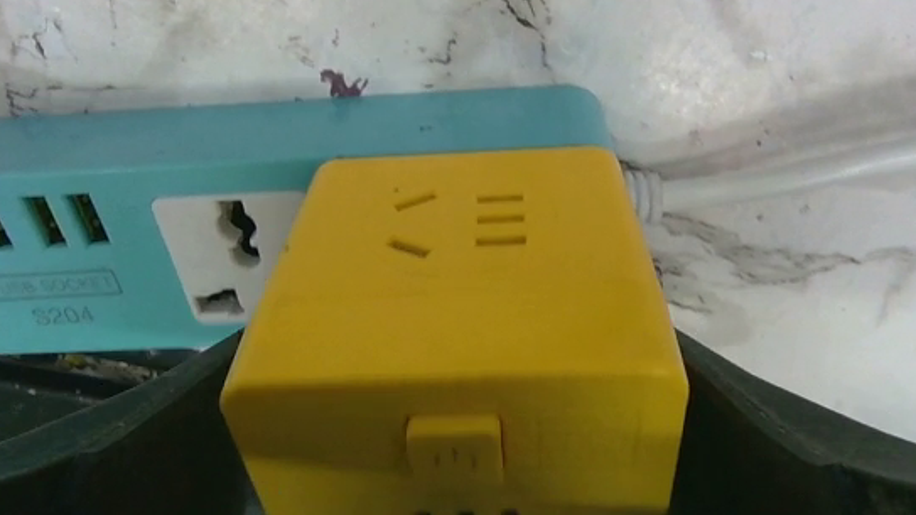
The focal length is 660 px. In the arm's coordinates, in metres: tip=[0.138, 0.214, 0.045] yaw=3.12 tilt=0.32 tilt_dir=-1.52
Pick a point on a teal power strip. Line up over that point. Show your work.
Teal power strip: at (78, 225)
Going straight down, the gripper lands at: (460, 343)
Error right in the image ≈ -0.081 m
Error up in the image ≈ 0.028 m
Image right, in the arm's axes = (cos(yaw), sin(yaw)) = (cos(3.12), sin(3.12)) = (-1.000, 0.022)
Image up, in the arm's axes = (-sin(yaw), cos(yaw)) = (-0.022, -1.000)
Move = error right × image right + error up × image up = -0.081 × (-1.000, 0.022) + 0.028 × (-0.022, -1.000) = (0.080, -0.030) m
Goal = tip + move = (0.138, 0.214) + (0.080, -0.030) = (0.218, 0.184) m
Distance to move = √(0.080² + (-0.030)²) = 0.085 m
Lined up before moving (within 0.02 m)? 0.085 ≥ 0.02, so no
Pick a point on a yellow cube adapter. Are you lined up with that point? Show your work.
Yellow cube adapter: at (456, 394)
Going straight down, the gripper lands at: (460, 343)
Error right in the image ≈ 0.005 m
Error up in the image ≈ 0.036 m (measured in the arm's xy plane; from this camera angle, the point appears below the landing spot)
Image right, in the arm's axes = (cos(yaw), sin(yaw)) = (cos(3.12), sin(3.12)) = (-1.000, 0.022)
Image up, in the arm's axes = (-sin(yaw), cos(yaw)) = (-0.022, -1.000)
Move = error right × image right + error up × image up = 0.005 × (-1.000, 0.022) + 0.036 × (-0.022, -1.000) = (-0.006, -0.036) m
Goal = tip + move = (0.138, 0.214) + (-0.006, -0.036) = (0.132, 0.178) m
Distance to move = √((-0.006)² + (-0.036)²) = 0.036 m
Lined up (within 0.02 m)? 0.036 ≥ 0.02, so no
